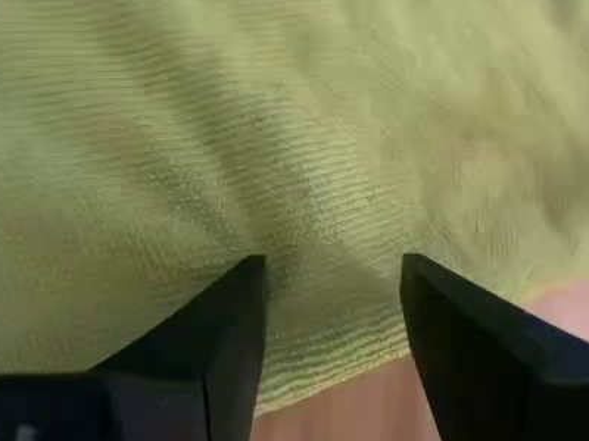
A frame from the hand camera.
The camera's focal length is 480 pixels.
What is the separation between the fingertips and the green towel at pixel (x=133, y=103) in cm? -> 6.4 cm
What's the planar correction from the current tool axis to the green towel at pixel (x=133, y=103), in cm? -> 4.9 cm to the left, 3.5 cm up
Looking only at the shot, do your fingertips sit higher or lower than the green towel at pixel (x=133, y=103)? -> lower
